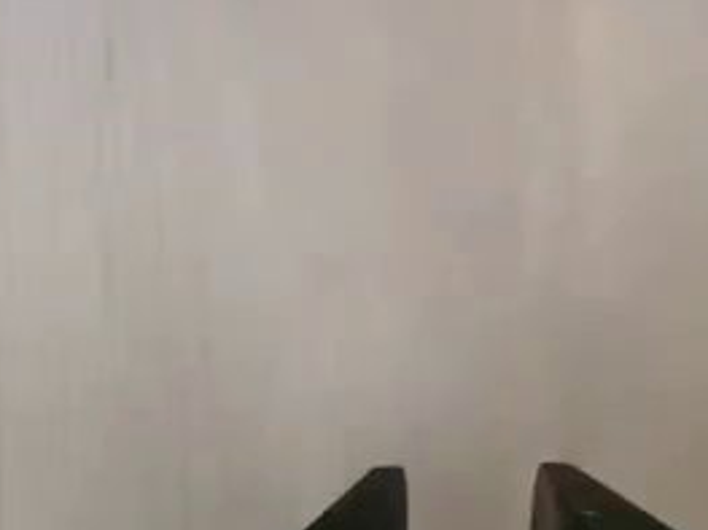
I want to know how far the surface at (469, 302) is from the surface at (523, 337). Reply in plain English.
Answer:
0.9 cm or so.
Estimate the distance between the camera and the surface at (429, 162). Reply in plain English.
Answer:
The surface at (429, 162) sits about 12.6 cm away.
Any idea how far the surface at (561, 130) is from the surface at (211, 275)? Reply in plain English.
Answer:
About 5.5 cm, straight-line.
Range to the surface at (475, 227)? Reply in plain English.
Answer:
Somewhere near 12.4 cm.
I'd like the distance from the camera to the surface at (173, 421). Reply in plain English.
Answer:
13.1 cm from the camera.
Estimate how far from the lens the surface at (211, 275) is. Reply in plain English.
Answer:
Looks like 13.2 cm.
